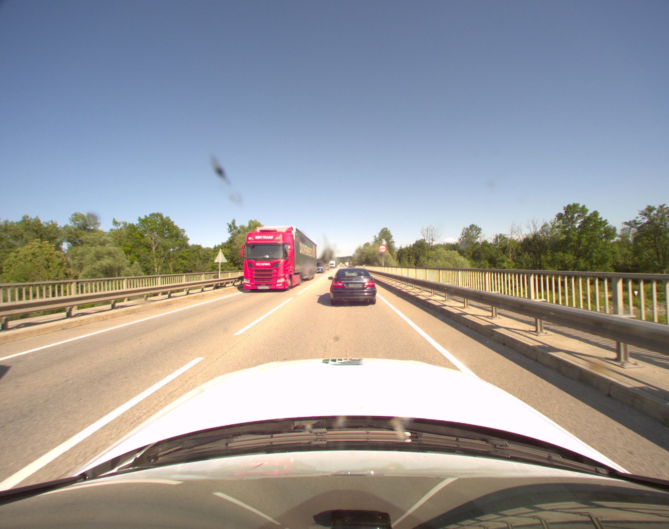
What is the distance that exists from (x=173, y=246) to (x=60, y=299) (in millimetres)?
50521

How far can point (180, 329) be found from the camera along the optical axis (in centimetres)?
603

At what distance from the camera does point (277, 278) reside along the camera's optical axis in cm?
1425

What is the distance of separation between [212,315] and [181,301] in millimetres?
4335

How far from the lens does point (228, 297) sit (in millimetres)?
12568

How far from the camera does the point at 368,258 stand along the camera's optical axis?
79.2m

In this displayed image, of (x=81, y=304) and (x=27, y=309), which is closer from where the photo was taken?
(x=27, y=309)

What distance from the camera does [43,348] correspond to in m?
4.82

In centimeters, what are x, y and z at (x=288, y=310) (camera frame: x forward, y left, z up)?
(844, 170, -157)

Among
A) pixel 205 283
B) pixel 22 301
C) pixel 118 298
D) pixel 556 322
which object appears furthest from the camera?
pixel 205 283

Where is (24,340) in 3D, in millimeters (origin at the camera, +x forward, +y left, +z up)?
(5401, 6782, -1654)

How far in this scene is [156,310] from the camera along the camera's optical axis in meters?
9.01

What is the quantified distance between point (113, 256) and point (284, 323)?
5380cm

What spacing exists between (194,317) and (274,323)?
9.34 feet

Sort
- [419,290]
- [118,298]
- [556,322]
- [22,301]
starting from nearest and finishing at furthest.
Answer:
[556,322]
[22,301]
[118,298]
[419,290]

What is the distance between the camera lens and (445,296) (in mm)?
8529

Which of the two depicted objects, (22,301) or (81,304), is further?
(81,304)

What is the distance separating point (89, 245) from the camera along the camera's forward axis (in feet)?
142

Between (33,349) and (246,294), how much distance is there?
8861mm

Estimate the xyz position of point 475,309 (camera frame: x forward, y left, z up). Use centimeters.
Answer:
(683, -372, -126)

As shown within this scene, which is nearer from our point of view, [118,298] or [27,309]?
[27,309]

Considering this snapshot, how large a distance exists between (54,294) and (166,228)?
7166 cm

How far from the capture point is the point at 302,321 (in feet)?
22.6
